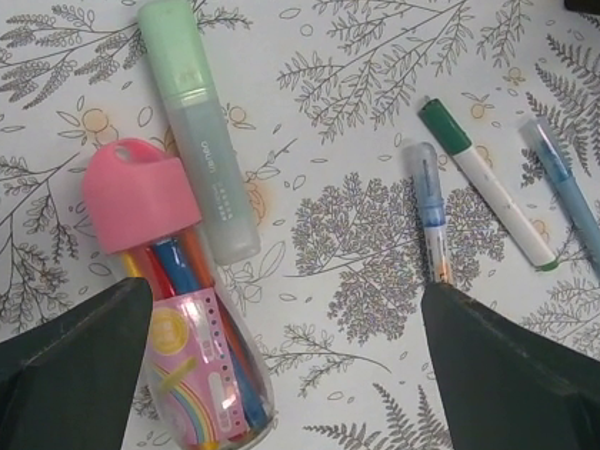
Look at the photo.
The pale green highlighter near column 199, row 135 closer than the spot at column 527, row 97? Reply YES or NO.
YES

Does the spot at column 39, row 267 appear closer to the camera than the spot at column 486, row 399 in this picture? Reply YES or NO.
NO

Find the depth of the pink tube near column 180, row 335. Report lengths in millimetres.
~216 mm

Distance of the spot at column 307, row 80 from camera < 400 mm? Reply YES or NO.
YES

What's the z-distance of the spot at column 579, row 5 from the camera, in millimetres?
~328 mm

